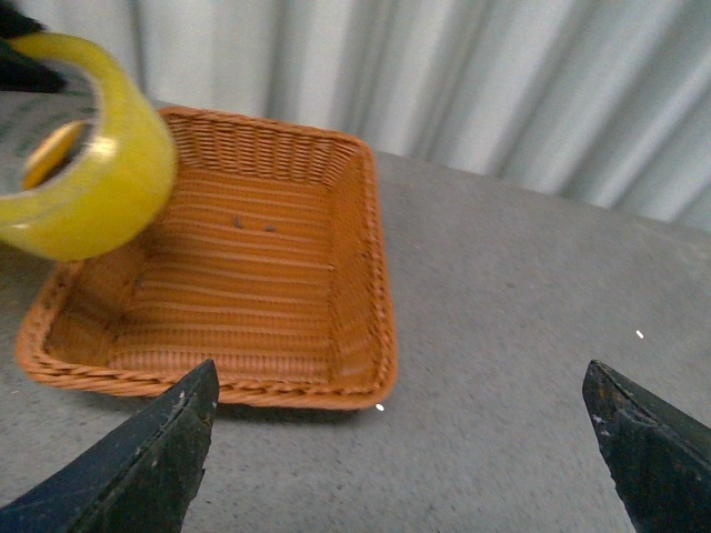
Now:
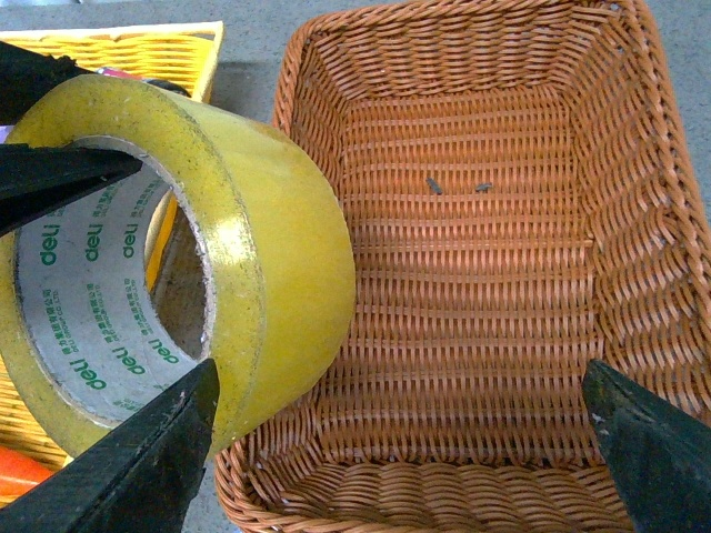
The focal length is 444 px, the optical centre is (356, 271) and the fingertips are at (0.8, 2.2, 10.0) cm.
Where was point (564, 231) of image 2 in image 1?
[318, 260]
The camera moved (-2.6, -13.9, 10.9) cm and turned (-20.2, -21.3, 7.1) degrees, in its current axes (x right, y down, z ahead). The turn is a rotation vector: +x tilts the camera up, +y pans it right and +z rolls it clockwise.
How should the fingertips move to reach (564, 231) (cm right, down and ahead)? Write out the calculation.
Match in image 1: (318, 260)
Lens distortion: small
With the camera's turn undone = (318, 260) rotated by (20.2, 21.3, -7.1) degrees = (480, 84)
Shift in y = 84 - 231 = -147 px
Pixels from centre = 84 - 271 = -187 px
Depth = (focal length * move down - pixels from centre * move ahead) / shift = (444 * (-13.9) - (-187) * 10.9) / (-147) = (-6171.6 - (-2038.3)) / (-147) = -4133.3 / (-147) = 28.1 cm
Right of the camera ~ 13.3 cm
Down from the camera ~ -2.6 cm
Offset = (right, down, depth) - fingertips = (13.3, -2.6, 28.1) - (0.8, 2.2, 10.0) = (12.5, -4.8, 18.1) cm
Between the fingers? no
